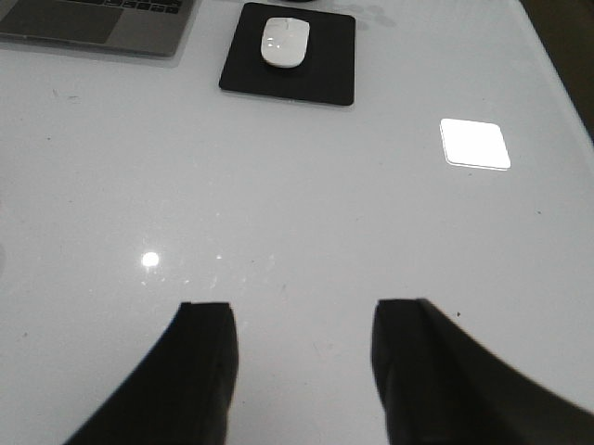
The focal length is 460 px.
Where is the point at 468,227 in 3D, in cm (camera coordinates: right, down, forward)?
(17.0, 1.5, 44.9)

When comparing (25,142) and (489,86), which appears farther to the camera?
(489,86)

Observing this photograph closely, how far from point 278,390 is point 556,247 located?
11.83 inches

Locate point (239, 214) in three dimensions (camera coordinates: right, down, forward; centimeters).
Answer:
(-5.2, 0.3, 43.3)

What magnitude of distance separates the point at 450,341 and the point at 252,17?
0.63m

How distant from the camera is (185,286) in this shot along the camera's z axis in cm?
38.2

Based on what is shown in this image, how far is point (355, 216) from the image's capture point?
1.459ft

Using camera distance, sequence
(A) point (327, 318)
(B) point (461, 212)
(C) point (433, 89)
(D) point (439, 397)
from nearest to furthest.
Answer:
(D) point (439, 397) < (A) point (327, 318) < (B) point (461, 212) < (C) point (433, 89)

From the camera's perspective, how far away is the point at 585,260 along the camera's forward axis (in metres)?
0.44

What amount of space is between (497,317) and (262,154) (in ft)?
0.90

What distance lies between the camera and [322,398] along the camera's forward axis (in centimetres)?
33.7

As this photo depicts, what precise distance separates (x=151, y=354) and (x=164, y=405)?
0.02m

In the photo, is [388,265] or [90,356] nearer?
[90,356]

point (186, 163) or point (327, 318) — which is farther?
point (186, 163)

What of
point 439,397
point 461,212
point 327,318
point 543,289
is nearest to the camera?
point 439,397

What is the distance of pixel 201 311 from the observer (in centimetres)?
10.8

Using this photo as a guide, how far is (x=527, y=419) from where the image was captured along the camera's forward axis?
6.9cm

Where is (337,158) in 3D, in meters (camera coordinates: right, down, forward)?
(0.046, -0.057, 0.491)

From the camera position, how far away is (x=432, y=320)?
102 millimetres

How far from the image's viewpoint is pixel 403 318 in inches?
4.21

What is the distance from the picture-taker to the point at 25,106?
0.50 meters

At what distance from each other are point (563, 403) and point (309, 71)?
54.6 centimetres

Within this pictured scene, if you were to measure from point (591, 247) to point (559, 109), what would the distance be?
0.21 meters
